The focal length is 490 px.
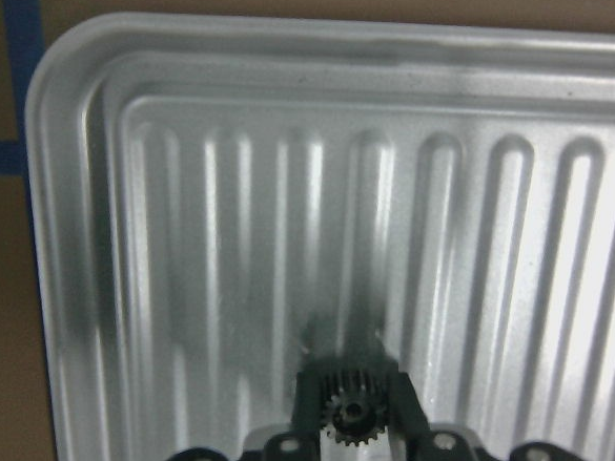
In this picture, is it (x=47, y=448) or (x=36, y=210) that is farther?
(x=47, y=448)

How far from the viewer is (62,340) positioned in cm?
14.9

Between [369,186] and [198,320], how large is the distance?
68mm

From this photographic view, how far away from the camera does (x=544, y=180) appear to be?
0.475 feet

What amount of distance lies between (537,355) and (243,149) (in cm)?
11.5

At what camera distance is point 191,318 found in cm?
15.5

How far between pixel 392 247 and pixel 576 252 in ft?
0.189

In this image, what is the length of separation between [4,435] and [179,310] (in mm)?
78

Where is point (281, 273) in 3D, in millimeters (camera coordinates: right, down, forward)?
(-8, 13, 152)

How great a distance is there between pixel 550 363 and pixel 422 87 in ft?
0.327

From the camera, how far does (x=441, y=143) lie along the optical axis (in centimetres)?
14.2

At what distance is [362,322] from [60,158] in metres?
0.101

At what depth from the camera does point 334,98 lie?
0.455 feet

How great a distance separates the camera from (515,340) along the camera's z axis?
0.158 meters

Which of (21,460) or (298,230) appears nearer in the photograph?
(298,230)

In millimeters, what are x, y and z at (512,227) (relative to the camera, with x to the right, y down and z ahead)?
(63, -1, 148)

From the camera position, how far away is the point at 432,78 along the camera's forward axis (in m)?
0.138

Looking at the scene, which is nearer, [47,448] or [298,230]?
[298,230]

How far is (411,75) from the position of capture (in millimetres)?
137

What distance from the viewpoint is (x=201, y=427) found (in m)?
0.165

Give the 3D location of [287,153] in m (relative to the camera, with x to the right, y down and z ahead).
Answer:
(-0.006, -0.022, 0.143)
